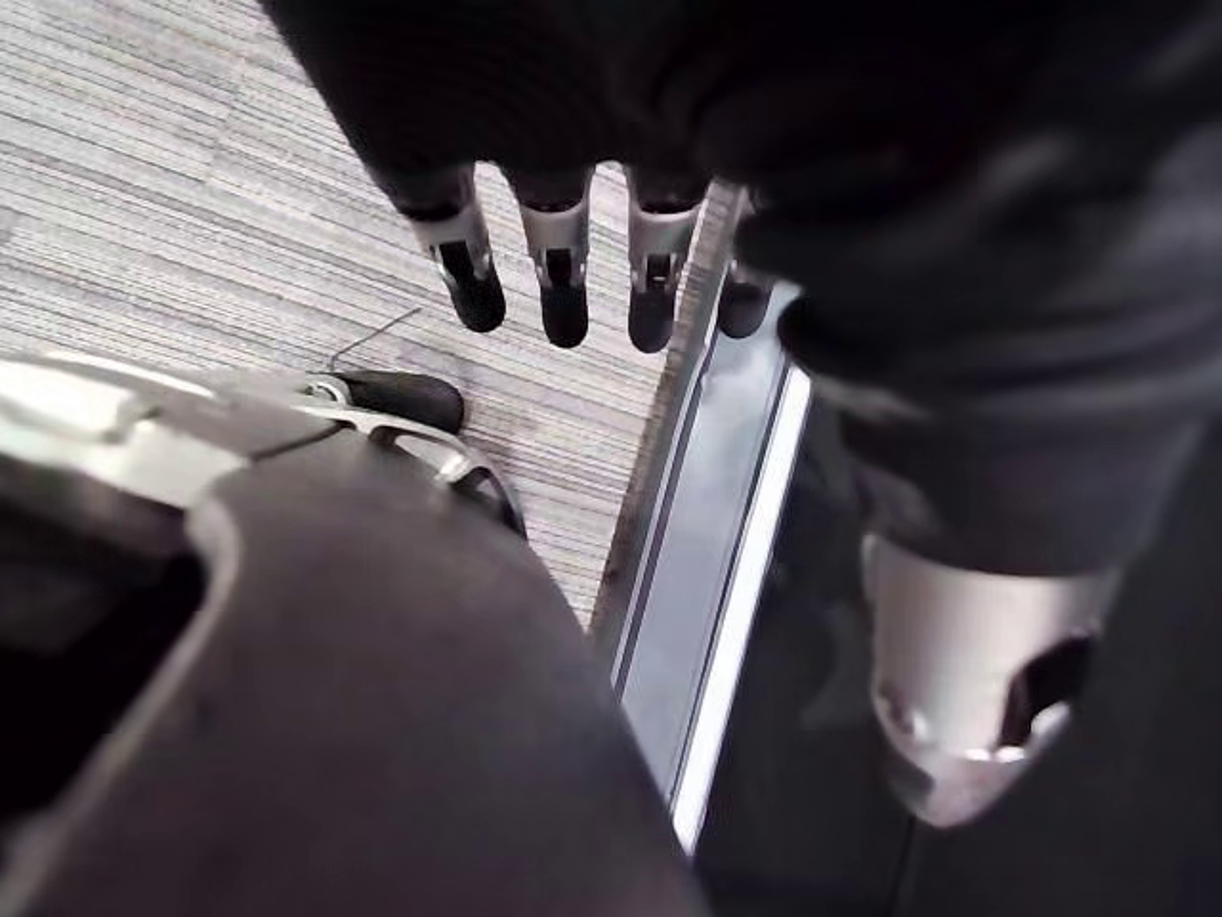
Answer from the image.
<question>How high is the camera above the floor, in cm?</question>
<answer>57</answer>
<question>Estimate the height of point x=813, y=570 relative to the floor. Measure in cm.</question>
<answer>13</answer>
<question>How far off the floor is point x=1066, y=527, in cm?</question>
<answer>52</answer>
